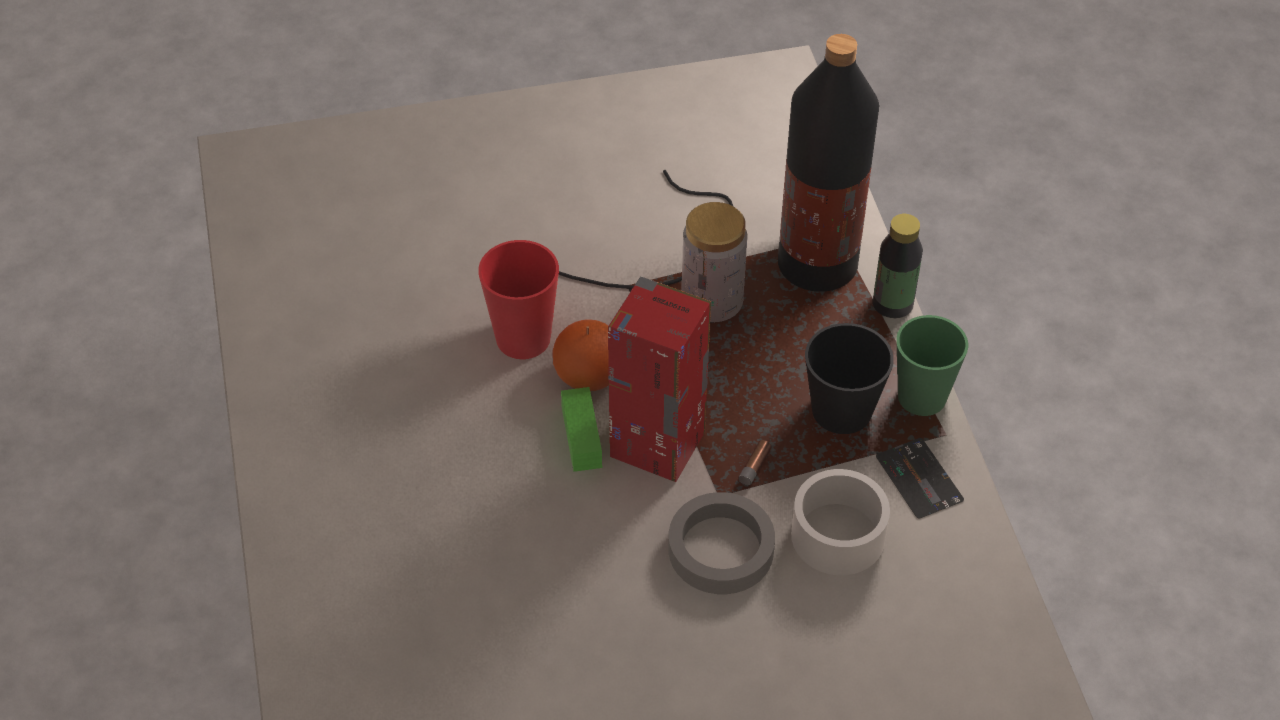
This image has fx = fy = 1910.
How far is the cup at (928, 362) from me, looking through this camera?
Roughly 197 cm

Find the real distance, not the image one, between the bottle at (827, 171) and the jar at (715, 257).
Roughly 14 cm

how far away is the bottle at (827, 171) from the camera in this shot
Roughly 192 cm

